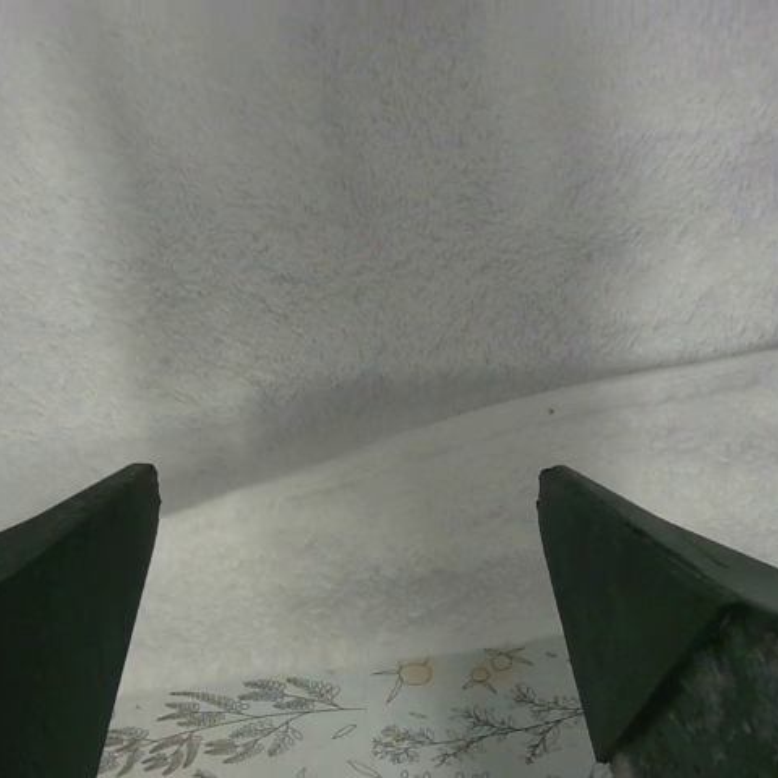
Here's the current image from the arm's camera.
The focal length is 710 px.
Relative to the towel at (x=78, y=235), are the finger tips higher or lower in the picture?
In the picture, the finger tips appear lower than the towel at (x=78, y=235).
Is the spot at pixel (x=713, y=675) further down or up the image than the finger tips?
The spot at pixel (x=713, y=675) is further down in the image.
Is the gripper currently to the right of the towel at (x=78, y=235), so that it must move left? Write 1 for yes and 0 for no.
1
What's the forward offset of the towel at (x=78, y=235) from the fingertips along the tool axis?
8.9 centimeters from the fingertips.
